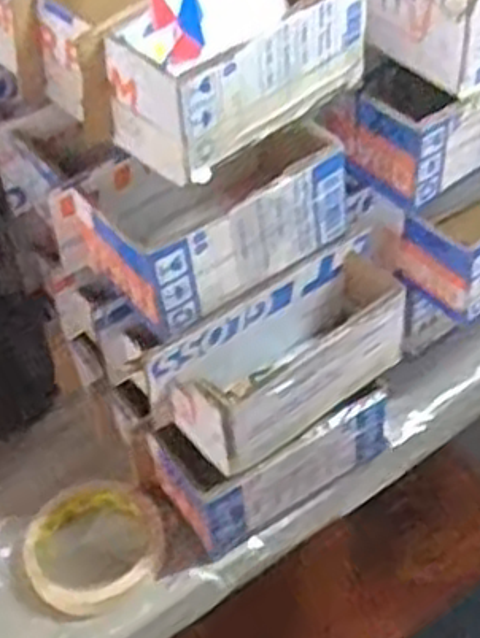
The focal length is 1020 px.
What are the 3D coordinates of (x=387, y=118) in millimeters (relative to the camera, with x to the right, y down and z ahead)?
(98, -133, 679)

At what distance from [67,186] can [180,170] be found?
0.081m

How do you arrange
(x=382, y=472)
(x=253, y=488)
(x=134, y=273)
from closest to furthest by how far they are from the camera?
1. (x=134, y=273)
2. (x=253, y=488)
3. (x=382, y=472)

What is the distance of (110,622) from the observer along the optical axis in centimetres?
68.7

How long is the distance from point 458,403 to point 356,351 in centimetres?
18.0

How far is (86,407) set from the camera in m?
0.812

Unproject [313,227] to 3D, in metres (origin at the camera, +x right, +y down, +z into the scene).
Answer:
(0.048, -0.059, 0.665)

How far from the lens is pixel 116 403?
0.747 meters

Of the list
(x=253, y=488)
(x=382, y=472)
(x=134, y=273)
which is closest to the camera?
(x=134, y=273)

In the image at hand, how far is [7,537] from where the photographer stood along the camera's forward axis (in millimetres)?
750

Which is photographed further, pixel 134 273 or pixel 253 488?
pixel 253 488

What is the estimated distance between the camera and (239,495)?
0.683 m

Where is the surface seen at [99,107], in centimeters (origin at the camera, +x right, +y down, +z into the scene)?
(-8.7, -13.1, 63.9)

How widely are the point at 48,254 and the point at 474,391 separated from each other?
1.150 ft

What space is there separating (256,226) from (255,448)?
14.3 centimetres

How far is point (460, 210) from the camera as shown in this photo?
32.60 inches

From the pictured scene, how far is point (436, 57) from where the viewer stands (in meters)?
0.660

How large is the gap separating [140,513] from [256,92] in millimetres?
316

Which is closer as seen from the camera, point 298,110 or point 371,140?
point 298,110

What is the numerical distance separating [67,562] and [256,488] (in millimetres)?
162

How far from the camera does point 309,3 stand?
0.614 m

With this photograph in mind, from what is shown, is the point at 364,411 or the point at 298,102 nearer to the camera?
the point at 298,102

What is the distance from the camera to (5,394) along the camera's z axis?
2.788ft
